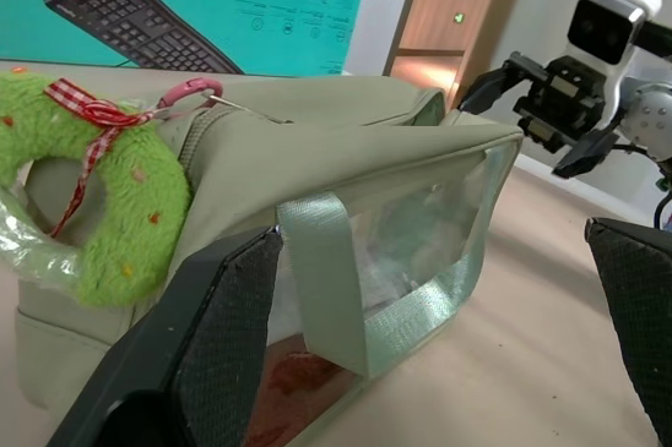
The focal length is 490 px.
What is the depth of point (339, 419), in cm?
26.0
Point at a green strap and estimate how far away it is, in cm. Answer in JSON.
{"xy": [325, 244], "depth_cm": 15.6}
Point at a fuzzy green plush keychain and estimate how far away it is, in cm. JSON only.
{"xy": [120, 265], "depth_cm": 14.1}
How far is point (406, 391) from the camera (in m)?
0.294
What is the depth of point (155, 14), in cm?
63.4
